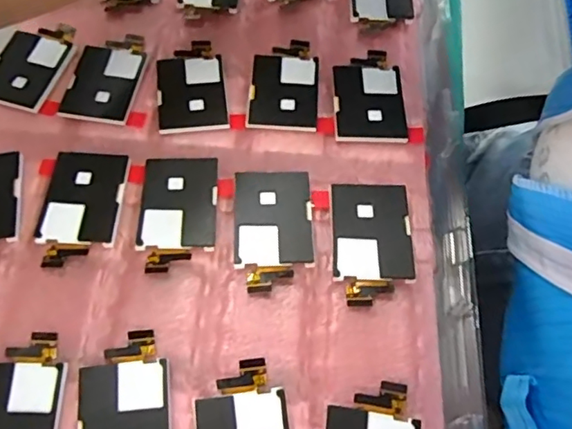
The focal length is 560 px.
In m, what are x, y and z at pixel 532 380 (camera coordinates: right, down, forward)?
(0.104, 0.070, 0.243)

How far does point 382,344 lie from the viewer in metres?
0.230

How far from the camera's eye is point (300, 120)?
0.279 meters

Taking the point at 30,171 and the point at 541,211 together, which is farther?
the point at 30,171

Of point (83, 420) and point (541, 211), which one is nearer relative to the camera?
point (83, 420)

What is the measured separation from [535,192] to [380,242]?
0.214 ft

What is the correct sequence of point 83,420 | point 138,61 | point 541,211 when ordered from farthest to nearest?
point 138,61 > point 541,211 > point 83,420

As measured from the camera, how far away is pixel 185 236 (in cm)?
24.5

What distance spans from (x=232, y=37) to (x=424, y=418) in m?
0.214

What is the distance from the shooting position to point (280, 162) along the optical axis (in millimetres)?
276

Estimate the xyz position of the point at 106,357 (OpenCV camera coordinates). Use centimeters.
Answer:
(-7.2, 5.7, 21.9)

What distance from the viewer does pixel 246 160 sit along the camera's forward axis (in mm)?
276

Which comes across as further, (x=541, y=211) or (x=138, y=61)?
(x=138, y=61)

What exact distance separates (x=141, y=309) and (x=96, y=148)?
0.092 meters

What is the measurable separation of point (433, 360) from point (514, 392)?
5.3cm

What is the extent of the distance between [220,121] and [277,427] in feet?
0.482

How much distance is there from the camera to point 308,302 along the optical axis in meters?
0.239

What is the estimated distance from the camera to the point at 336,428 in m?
0.208

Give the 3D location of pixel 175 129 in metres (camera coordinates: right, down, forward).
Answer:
(-0.055, -0.042, 0.274)

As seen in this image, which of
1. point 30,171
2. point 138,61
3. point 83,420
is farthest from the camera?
point 138,61

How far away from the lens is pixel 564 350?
0.725ft

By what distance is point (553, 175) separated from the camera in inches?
9.57

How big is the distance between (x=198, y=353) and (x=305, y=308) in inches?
1.92
